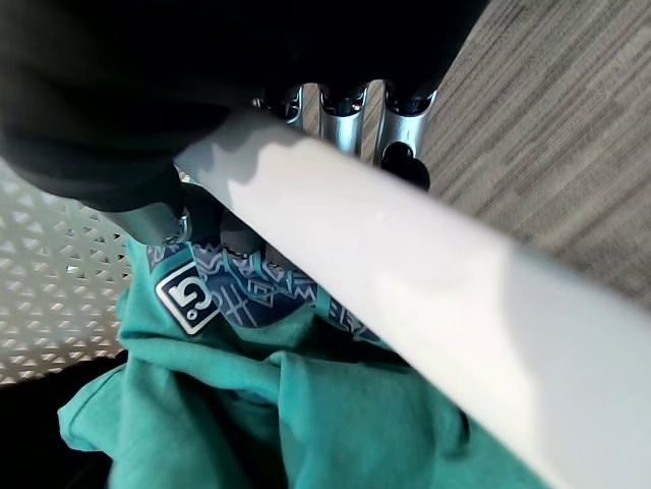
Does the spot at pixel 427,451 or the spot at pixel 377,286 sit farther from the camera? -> spot at pixel 427,451
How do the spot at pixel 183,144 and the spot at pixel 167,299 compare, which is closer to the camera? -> spot at pixel 183,144
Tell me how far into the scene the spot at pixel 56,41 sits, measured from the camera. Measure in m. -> 0.043
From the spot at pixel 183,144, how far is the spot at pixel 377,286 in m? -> 0.056
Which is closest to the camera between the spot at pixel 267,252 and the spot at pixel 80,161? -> spot at pixel 80,161
